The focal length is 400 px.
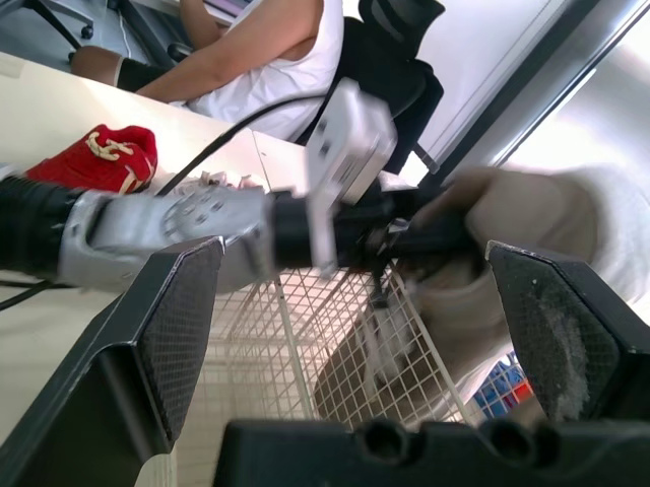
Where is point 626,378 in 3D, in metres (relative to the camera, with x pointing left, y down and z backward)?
(-0.047, 0.021, -0.060)

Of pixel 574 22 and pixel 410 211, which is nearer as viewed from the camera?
pixel 410 211

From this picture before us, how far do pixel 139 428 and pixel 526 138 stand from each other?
1.22 meters

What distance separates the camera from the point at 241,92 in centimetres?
88.5

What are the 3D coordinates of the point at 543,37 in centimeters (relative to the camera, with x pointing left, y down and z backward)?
(-54.3, -50.7, -97.3)

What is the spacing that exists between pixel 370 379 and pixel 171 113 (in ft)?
1.67

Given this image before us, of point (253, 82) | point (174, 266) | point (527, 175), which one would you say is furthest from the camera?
point (253, 82)

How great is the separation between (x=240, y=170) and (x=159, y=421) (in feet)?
1.77

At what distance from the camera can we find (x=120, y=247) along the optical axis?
0.731 feet

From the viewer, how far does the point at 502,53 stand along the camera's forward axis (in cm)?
102.0

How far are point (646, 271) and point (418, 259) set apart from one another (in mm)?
107

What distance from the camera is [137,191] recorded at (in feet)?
1.47

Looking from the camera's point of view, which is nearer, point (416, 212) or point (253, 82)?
point (416, 212)

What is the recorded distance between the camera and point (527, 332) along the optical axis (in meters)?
0.09

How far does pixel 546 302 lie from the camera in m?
0.08

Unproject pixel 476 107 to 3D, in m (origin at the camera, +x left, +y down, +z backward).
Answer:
(-0.411, -0.364, -1.068)

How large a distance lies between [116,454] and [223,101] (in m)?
0.91

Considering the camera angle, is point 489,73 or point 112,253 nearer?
point 112,253

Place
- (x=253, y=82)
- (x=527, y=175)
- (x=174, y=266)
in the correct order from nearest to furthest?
1. (x=174, y=266)
2. (x=527, y=175)
3. (x=253, y=82)

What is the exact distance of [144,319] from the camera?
0.06 metres

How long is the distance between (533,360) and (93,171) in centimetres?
42.2

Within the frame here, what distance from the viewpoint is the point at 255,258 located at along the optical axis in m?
0.24

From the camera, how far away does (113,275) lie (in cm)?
22.7
